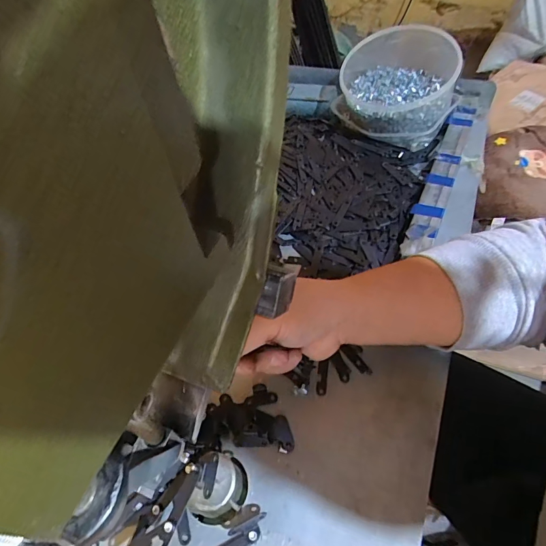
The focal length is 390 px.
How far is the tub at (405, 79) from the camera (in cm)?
55.1
